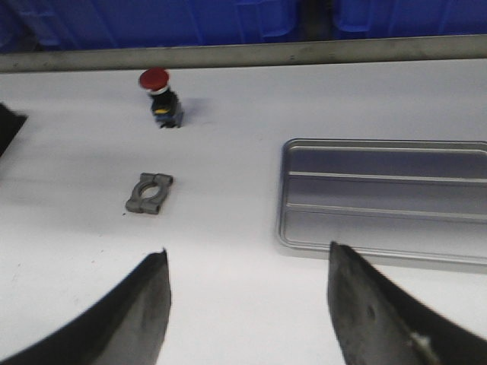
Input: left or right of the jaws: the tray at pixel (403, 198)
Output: Easy: right.
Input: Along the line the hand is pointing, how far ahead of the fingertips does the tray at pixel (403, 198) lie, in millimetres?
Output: The tray at pixel (403, 198): 264 millimetres.
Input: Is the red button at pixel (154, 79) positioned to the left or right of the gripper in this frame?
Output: Left, as far as I can tell.
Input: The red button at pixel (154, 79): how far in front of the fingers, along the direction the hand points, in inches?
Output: Something like 14.6 inches.
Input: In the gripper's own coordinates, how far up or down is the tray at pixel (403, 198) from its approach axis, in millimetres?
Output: The gripper should go 91 millimetres down.
